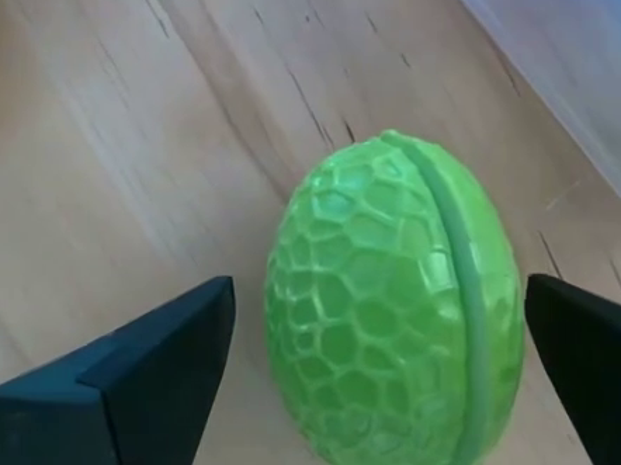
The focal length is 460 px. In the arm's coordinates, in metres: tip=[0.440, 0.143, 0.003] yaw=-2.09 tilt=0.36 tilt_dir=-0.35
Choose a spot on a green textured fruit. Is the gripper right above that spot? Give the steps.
Green textured fruit: pixel (398, 299)
Where the gripper would land: (383, 294)
Offset right in the picture: about 0.001 m
Offset up in the picture: about 0.005 m
Picture right, in the arm's axes = (cos(yaw), sin(yaw)) = (cos(-2.09), sin(-2.09)) = (-0.496, -0.868)
Picture up, in the arm's axes = (-sin(yaw), cos(yaw)) = (0.868, -0.496)
Move = offset right * picture right + offset up * picture up = 0.001 * (-0.496, -0.868) + 0.005 * (0.868, -0.496) = (0.004, -0.003) m
New position = tip + move = (0.440, 0.143) + (0.004, -0.003) = (0.444, 0.140) m
Length of the move = sqrt(0.004^2 + (-0.003)^2) = 0.005 m
Lined up (within 0.02 m)? 0.005 < 0.02, so yes
